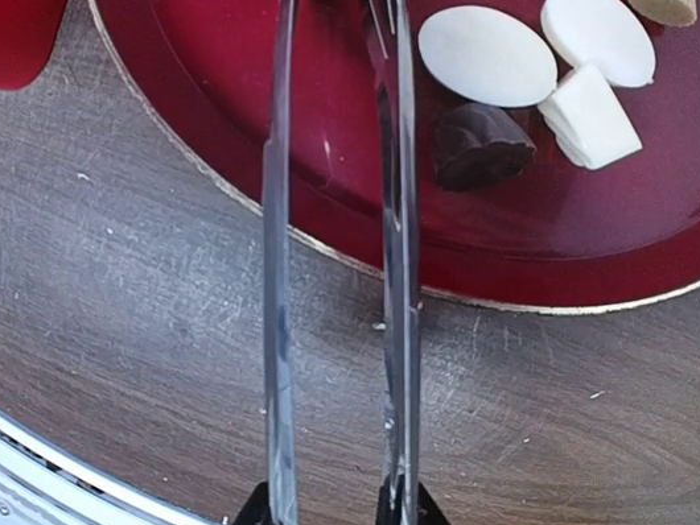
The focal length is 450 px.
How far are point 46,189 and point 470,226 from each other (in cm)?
15.7

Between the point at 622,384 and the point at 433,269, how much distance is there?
97mm

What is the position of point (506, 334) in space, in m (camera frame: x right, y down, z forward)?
(0.054, 0.025, 0.147)

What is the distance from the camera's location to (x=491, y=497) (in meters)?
0.163

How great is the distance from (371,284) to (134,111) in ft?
0.333

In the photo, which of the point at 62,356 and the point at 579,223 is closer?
the point at 579,223

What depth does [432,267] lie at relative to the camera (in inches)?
4.92

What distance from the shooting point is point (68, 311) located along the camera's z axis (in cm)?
15.7

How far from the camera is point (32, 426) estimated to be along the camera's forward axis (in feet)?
0.573

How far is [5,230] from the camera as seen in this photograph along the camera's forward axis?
0.151 metres

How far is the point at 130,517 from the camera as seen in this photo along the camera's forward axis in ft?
0.595

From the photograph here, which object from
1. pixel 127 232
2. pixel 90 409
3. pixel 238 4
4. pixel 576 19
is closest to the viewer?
pixel 576 19

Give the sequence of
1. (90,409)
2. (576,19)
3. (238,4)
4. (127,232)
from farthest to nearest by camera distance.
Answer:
1. (90,409)
2. (127,232)
3. (238,4)
4. (576,19)

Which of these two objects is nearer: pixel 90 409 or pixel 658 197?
pixel 658 197

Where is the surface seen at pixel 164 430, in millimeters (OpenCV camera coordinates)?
(-76, 70, 166)

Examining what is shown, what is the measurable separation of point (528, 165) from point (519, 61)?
0.029m

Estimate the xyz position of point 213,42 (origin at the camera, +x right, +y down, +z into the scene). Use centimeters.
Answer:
(-4.3, -7.0, 12.7)

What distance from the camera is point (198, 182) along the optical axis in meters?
0.142

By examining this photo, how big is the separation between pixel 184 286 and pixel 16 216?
0.277 feet

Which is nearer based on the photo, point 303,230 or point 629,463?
point 303,230

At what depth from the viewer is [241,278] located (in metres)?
0.148

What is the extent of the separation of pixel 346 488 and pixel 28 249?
16.4cm

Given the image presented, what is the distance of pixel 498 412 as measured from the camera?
0.503ft
